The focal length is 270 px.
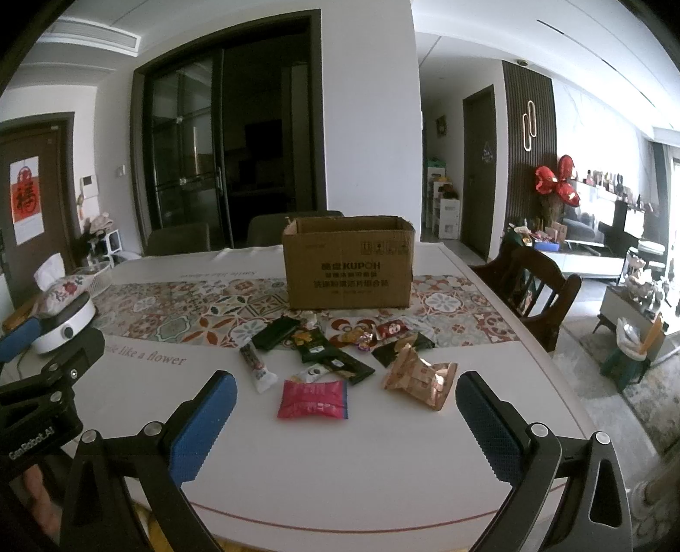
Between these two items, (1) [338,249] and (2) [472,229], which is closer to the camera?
(1) [338,249]

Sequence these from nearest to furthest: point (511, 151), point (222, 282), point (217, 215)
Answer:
1. point (222, 282)
2. point (217, 215)
3. point (511, 151)

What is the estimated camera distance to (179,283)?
677 millimetres

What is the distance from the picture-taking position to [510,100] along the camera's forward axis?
179.1 cm

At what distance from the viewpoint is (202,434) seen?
69 mm

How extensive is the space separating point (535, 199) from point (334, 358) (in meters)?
2.856

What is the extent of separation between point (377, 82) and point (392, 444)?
174.0 centimetres

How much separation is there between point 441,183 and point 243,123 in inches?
120.66

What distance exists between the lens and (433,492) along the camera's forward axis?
175 millimetres

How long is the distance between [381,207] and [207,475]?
161.3 cm

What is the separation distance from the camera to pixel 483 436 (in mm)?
72

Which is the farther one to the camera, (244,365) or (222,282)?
(222,282)

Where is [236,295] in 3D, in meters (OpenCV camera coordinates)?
(-0.241, 0.043, 0.585)

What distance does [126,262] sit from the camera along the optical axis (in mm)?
958

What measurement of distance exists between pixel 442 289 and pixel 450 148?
389.9 cm

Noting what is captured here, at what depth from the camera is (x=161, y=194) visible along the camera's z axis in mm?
1729

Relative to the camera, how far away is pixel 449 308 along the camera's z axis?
0.489 metres

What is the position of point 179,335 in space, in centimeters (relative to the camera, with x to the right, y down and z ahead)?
(-30.9, 10.8, 43.6)

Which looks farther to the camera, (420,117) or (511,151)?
(511,151)

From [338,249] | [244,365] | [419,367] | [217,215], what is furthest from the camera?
[217,215]

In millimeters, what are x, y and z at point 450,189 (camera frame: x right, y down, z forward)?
(1642, -1317, 3626)

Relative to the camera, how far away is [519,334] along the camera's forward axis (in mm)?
384

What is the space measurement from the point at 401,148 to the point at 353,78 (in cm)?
54.8
